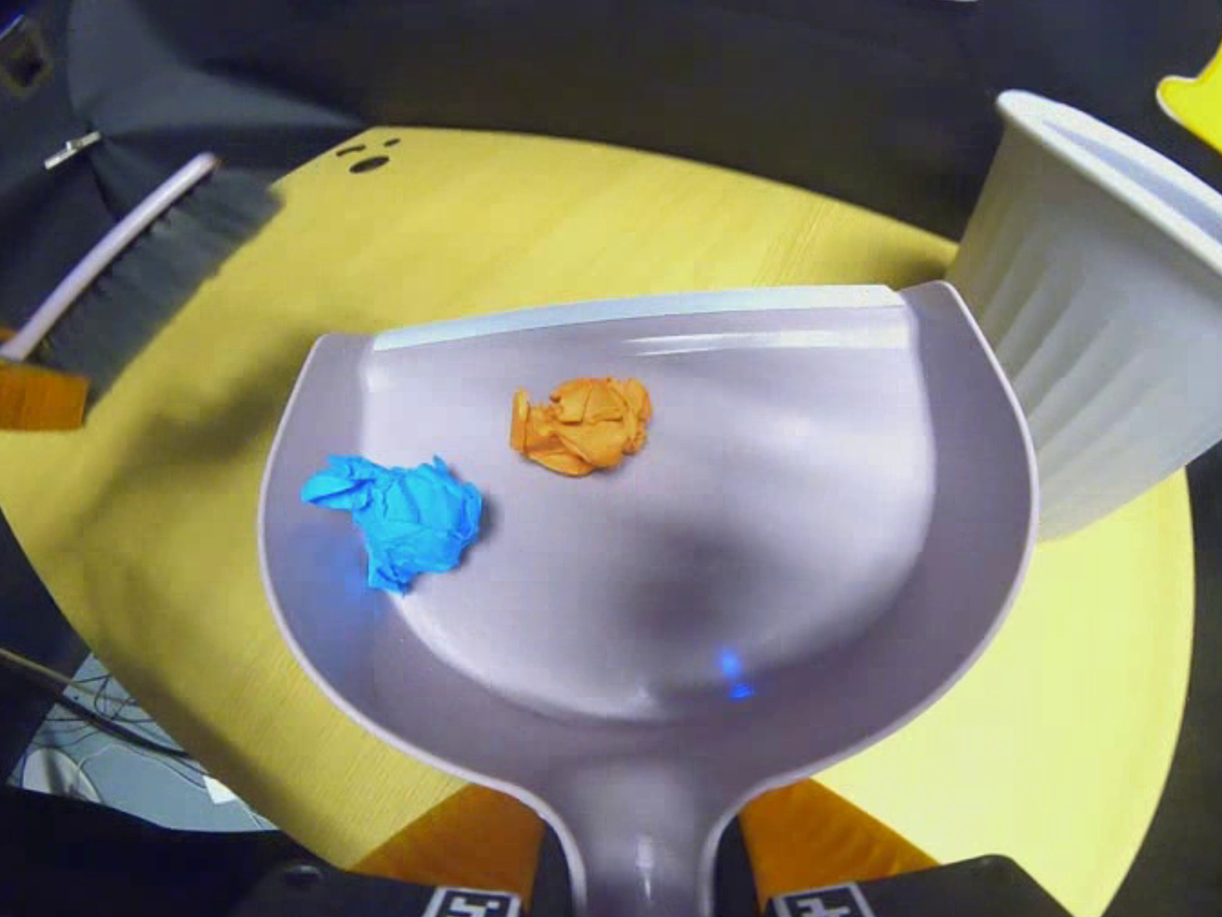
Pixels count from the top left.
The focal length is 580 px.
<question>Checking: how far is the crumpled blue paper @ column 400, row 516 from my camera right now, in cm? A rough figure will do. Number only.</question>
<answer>16</answer>
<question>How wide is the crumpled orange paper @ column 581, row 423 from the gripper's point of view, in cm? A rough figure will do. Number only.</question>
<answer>4</answer>
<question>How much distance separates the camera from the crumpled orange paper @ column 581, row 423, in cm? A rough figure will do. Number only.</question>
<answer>17</answer>
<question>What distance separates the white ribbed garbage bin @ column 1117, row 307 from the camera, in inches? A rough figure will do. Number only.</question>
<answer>5</answer>
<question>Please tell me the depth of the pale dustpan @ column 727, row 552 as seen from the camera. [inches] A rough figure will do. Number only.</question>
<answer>6</answer>
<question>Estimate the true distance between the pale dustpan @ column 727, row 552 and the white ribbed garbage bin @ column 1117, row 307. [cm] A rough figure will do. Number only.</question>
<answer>15</answer>
